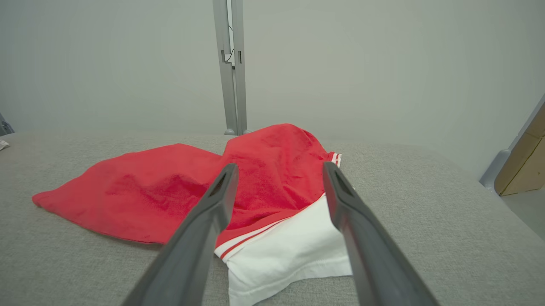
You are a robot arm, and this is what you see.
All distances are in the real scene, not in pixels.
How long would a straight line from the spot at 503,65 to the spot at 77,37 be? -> roughly 131.7 cm
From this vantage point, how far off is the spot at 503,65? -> roughly 58.9 cm
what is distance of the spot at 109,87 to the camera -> roughly 71.8 cm
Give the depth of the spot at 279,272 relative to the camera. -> roughly 18.2 cm
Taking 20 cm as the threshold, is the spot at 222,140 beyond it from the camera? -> yes
